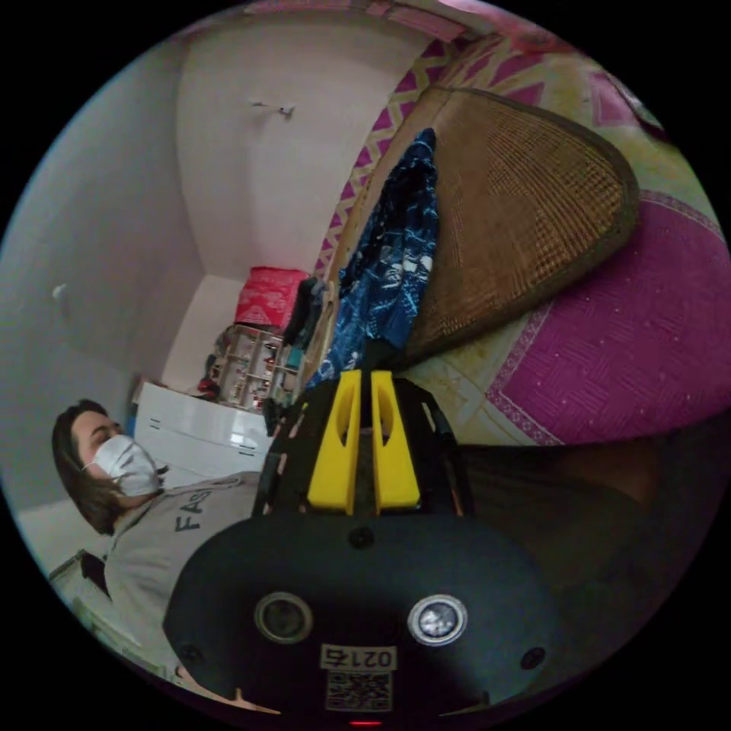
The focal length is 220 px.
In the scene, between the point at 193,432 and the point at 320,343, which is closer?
the point at 320,343

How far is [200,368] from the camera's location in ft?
10.796

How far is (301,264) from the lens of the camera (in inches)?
132.47

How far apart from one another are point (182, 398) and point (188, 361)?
98.2cm

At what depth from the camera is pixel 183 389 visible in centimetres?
309.6

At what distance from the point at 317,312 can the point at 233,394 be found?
309.7cm

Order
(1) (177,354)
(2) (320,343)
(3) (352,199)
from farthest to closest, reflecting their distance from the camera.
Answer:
(1) (177,354) → (3) (352,199) → (2) (320,343)

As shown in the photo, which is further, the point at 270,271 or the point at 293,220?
the point at 270,271

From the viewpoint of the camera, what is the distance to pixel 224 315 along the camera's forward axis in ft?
11.772

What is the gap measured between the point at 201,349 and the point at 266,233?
2411mm

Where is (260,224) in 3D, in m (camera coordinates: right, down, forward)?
(-1.594, -2.182, 2.531)

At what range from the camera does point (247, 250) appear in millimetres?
3058

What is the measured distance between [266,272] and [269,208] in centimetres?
138.5

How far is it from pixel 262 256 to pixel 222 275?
1303mm

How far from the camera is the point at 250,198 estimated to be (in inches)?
81.76

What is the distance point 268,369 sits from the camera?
11.850 feet

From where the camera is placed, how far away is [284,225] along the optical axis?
2.568m

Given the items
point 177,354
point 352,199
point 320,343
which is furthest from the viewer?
point 177,354

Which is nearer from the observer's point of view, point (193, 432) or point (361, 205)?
point (361, 205)

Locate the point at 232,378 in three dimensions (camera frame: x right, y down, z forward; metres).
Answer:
(-2.416, 0.106, 3.432)

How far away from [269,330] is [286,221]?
6.092 ft

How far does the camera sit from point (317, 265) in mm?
3347

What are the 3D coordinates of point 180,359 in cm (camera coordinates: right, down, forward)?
(-355.2, -23.2, 318.3)
